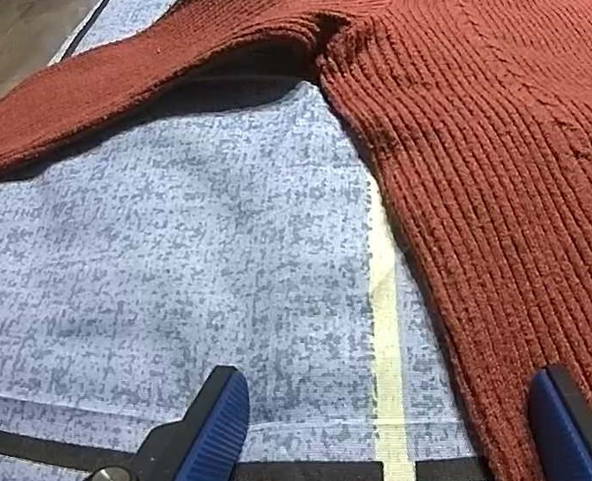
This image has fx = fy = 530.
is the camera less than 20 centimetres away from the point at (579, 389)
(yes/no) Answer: Yes
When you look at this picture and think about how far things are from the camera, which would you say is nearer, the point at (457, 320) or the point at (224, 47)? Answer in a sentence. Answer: Of the point at (457, 320) and the point at (224, 47), the lower depth value goes to the point at (457, 320).
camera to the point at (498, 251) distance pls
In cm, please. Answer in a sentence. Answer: Relative to the camera, the point at (498, 251) sits at a depth of 13.4 centimetres.
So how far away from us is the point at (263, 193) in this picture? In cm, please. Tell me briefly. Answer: The camera depth at the point at (263, 193) is 16.9 centimetres.
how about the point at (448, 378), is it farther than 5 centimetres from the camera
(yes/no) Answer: Yes
